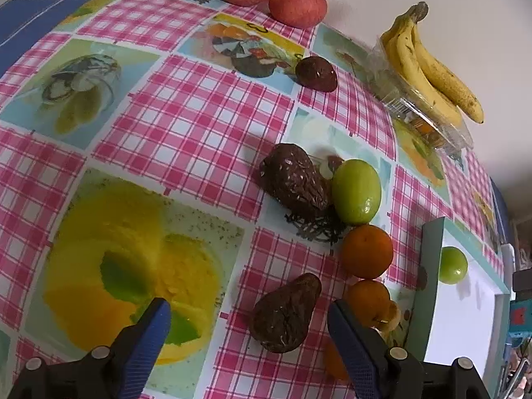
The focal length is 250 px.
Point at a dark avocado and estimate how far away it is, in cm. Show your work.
Position in the image: (285, 314)
Edges: (257, 301), (311, 319)
Size in pixels = sqrt((311 - 257)^2 + (319 - 301)^2) = 57 px
Real size ≈ 3.1 cm
Distance from the camera = focal length * real size / size in pixels = 250 * 3.1 / 57 = 13.6 cm
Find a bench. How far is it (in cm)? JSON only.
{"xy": [168, 140], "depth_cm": 15.9}
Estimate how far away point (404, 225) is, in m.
0.214
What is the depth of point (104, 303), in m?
0.122
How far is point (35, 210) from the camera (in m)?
0.118
